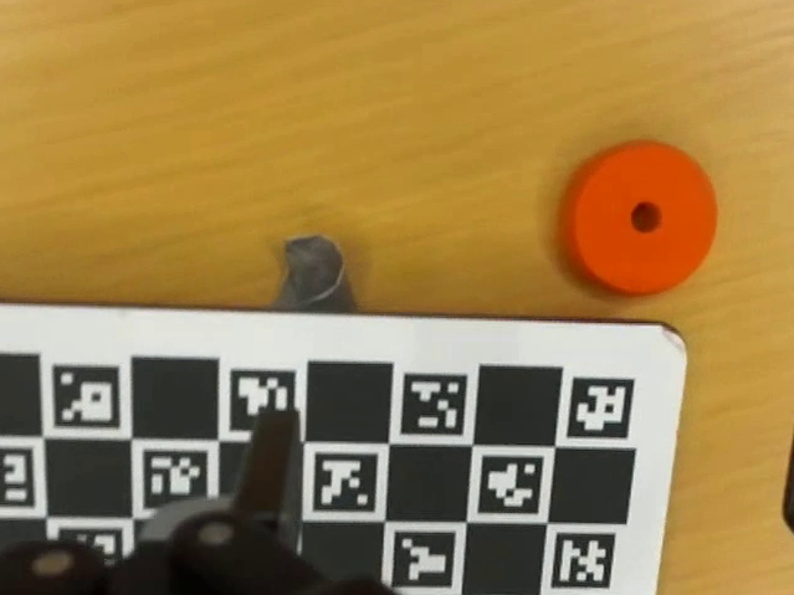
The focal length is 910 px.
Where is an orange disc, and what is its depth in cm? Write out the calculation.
Location: (640, 195)
Edge pixels: (562, 218), (716, 218)
Size in the image = 716 - 562 = 154 px
Actual size: about 3.7 cm
Depth = focal length * actual size / size in the image = 910 * 3.7 / 154 = 21.9 cm
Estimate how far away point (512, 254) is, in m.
0.229
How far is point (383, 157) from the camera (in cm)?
22.3
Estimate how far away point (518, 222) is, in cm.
22.8
